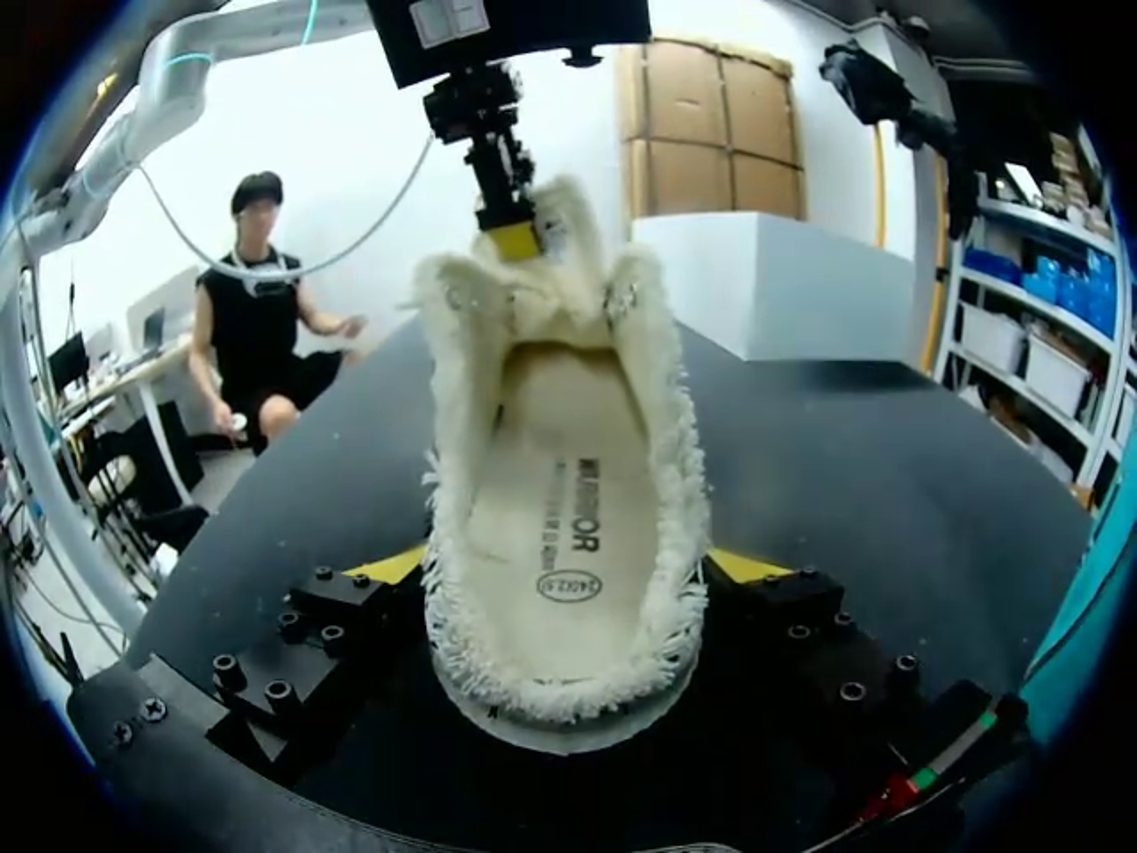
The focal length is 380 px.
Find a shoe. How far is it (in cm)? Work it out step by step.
Position in the image: (565, 594)
Edge pixels: (431, 470), (703, 460)
Apparent span = sqrt((703 - 431)^2 + (470 - 460)^2) = 272 px
Actual span ≈ 7.6 cm
Depth = focal length * actual span / apparent span = 380 * 7.6 / 272 = 10.6 cm
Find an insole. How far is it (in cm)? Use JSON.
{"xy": [562, 519], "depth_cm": 11.7}
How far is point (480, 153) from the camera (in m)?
0.120
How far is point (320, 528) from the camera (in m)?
0.142
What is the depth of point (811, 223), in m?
1.244
